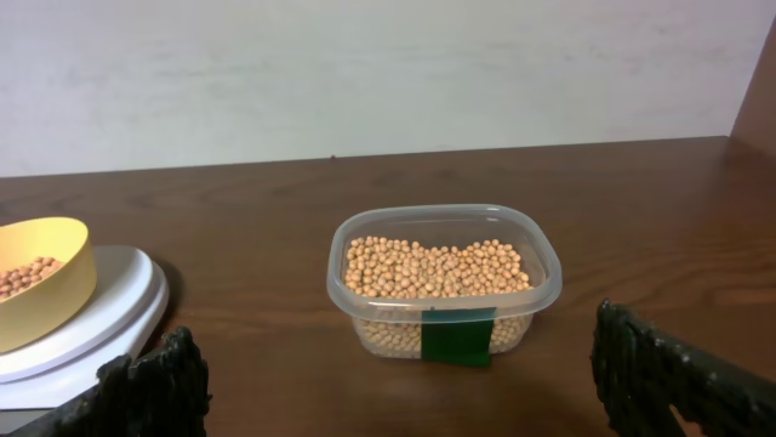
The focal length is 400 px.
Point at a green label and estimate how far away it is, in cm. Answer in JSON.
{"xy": [454, 340], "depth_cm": 26.4}
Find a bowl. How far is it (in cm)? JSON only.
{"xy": [36, 310], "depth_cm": 25.9}
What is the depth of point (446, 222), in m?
0.332
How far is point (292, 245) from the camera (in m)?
0.425
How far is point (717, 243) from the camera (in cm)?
39.2
